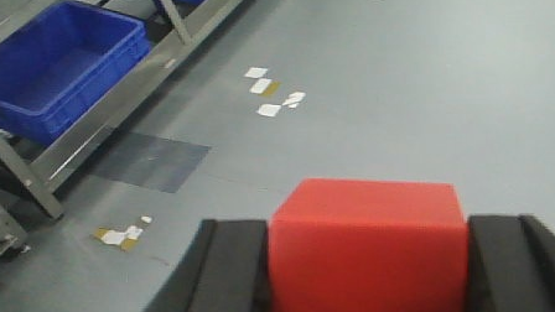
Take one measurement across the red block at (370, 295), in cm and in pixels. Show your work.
True size ≈ 3.3 cm
Edges: (271, 293), (465, 298)
Size in the image = √((465 − 271)² + (298 − 293)²) = 194 px
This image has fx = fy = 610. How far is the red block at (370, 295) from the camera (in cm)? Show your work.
Depth = focal length × true size / size in the image = 610 × 3.3 / 194 = 10.4 cm
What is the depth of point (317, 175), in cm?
155.8
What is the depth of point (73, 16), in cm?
153.0
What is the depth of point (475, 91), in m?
1.693
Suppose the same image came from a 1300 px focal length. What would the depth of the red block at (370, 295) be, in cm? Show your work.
Depth = focal length × true size / size in the image = 1300 × 3.3 / 194 = 22.1 cm
